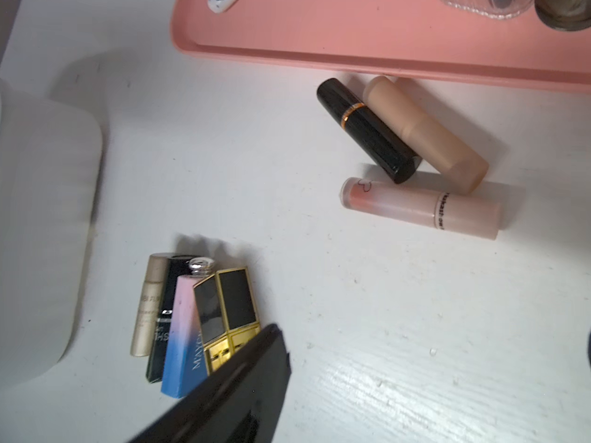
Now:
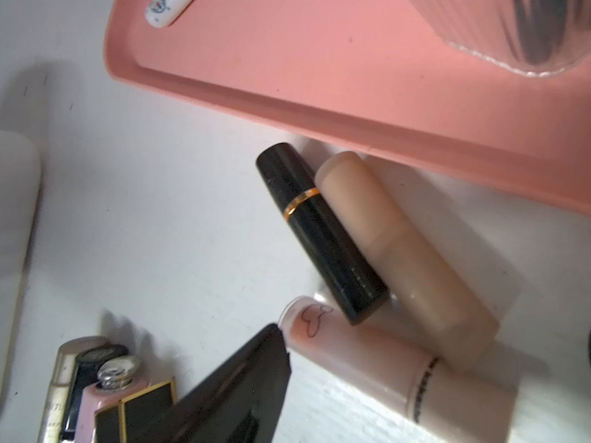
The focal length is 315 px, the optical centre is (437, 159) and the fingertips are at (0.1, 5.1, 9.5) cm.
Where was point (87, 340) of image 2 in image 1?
[168, 253]
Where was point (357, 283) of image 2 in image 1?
[396, 154]
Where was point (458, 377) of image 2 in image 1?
[464, 196]
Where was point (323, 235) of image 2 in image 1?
[369, 130]
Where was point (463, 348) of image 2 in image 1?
[467, 175]
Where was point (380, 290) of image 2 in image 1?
[411, 157]
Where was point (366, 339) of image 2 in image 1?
[404, 188]
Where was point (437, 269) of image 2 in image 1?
[448, 135]
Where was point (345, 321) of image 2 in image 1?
[389, 182]
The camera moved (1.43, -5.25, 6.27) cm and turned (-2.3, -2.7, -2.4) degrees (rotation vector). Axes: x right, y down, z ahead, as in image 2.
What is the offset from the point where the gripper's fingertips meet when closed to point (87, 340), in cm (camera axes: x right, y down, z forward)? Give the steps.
Same point in image 1: (168, 253)
Lens distortion: small
Without the rotation = (168, 253) rotated by (2.3, 2.7, 2.4) degrees = (192, 226)
Parallax in y = 226 - 340 = -114 px
Pixels from centre = 226 - 159 = 67 px
Depth = (focal length × move down - pixels from centre × move ahead) / parallax = (315 × (-5.25) - 67 × 6.27) / (-114) = (-1653.75 - 420.09) / (-114) = -2073.84 / (-114) = 18.2 cm
Right of the camera ≈ -20.3 cm
Down from the camera ≈ 9.8 cm
Offset = (right, down, depth) - fingertips = (-20.3, 9.8, 18.2) - (0.1, 5.1, 9.5) = (-20.4, 4.7, 8.7) cm
Is that point where the fingertips would close? no
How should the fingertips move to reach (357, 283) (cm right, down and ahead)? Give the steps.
Same point in image 1: (396, 154)
Lens distortion: small
Without the rotation = (396, 154) rotated by (2.3, 2.7, 2.4) degrees = (411, 140)
Parallax in y = 140 - 283 = -143 px
Pixels from centre = 140 - 159 = -19 px
Depth = (focal length × move down - pixels from centre × move ahead) / parallax = (315 × (-5.25) - (-19) × 6.27) / (-143) = (-1653.75 - (-119.13)) / (-143) = -1534.62 / (-143) = 10.7 cm
Right of the camera ≈ -2.7 cm
Down from the camera ≈ 3.9 cm
Offset = (right, down, depth) - fingertips = (-2.7, 3.9, 10.7) - (0.1, 5.1, 9.5) = (-2.8, -1.2, 1.2) cm
Is that point where the fingertips would close? no
